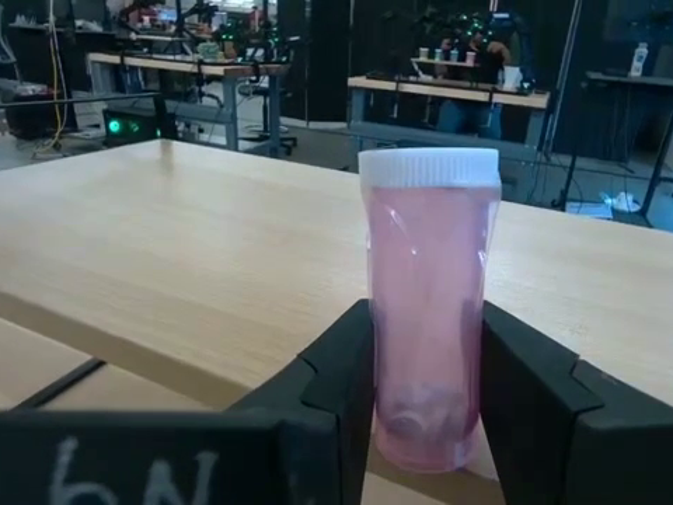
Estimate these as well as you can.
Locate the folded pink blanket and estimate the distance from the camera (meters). folded pink blanket not found
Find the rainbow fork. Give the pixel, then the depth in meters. can't see any rainbow fork
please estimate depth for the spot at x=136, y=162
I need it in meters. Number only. 0.299
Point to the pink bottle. x=428, y=303
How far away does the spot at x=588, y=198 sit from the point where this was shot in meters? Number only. 3.039
